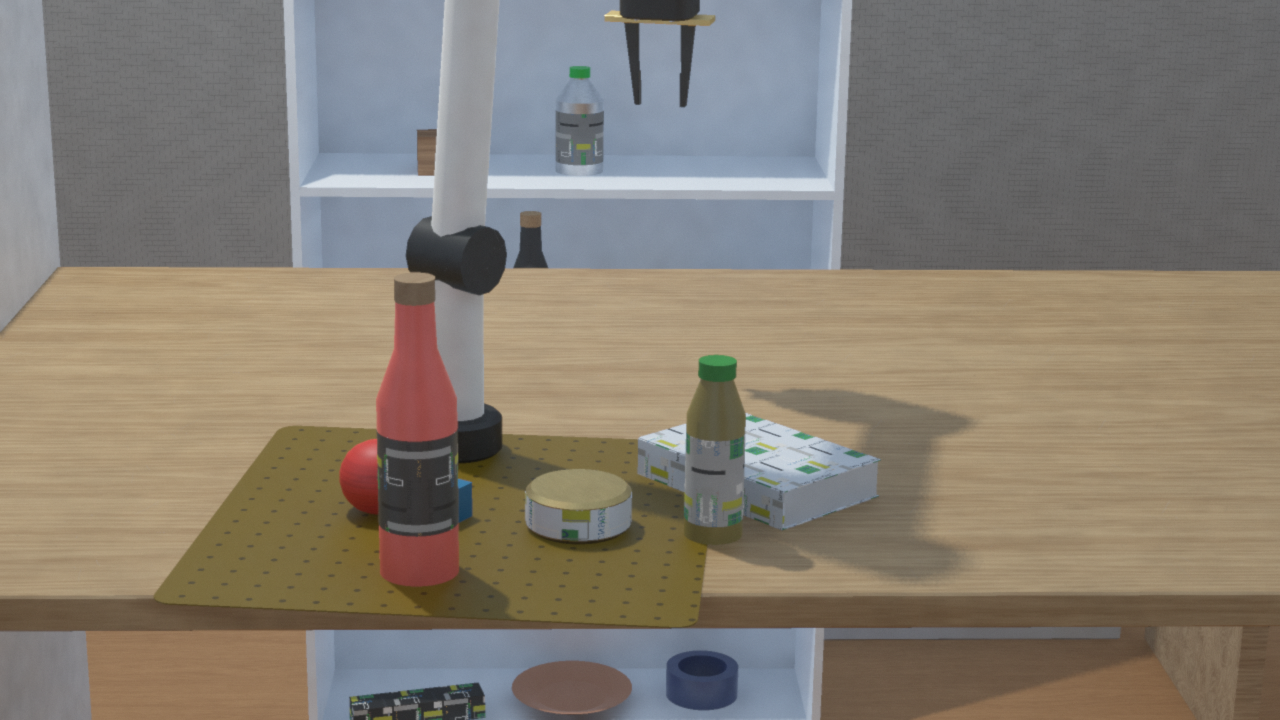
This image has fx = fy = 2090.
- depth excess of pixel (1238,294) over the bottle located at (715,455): 2.5 ft.
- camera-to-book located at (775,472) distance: 5.6 ft.
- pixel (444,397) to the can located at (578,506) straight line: 0.5 ft.
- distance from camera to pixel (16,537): 5.4 ft.
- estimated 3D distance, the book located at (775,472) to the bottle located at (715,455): 0.3 ft.
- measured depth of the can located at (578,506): 5.4 ft.
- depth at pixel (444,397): 5.0 ft.
